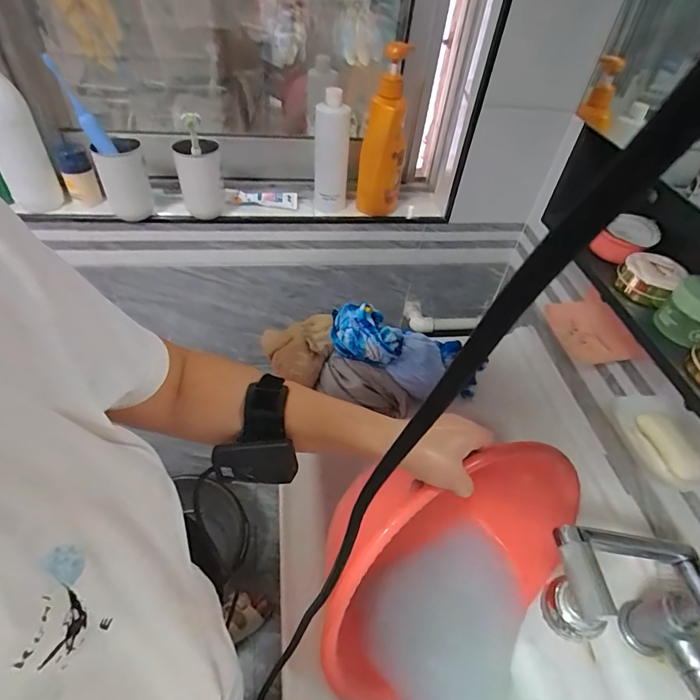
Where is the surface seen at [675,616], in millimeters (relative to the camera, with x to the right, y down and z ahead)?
(337, 276, 448)

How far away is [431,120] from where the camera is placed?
1.10 metres

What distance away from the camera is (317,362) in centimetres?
69.7

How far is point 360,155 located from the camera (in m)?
0.84

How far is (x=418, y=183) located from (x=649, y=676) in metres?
0.93

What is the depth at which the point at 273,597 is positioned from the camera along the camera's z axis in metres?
1.26

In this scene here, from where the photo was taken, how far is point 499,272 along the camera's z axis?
39.60 inches

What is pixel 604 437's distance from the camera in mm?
679

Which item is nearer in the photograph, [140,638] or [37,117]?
[140,638]

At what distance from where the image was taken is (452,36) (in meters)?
0.85

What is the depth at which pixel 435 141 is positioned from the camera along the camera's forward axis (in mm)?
1033

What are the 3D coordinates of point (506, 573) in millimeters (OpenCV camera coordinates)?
(230, 328, 635)

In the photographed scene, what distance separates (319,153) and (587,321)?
0.57 meters

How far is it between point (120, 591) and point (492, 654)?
56.7 cm

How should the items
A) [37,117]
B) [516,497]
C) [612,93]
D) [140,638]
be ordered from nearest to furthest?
[140,638] → [516,497] → [37,117] → [612,93]

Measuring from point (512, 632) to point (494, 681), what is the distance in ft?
0.22

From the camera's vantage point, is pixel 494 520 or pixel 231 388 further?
pixel 494 520

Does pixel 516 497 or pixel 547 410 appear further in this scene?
pixel 547 410

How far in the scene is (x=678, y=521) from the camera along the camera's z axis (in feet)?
1.84

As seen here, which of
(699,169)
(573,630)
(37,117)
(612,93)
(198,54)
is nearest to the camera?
(573,630)

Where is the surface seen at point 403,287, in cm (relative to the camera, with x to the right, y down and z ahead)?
(12.1, -14.1, 98.1)

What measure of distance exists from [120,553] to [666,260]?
0.64m

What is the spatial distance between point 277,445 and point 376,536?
13.0cm
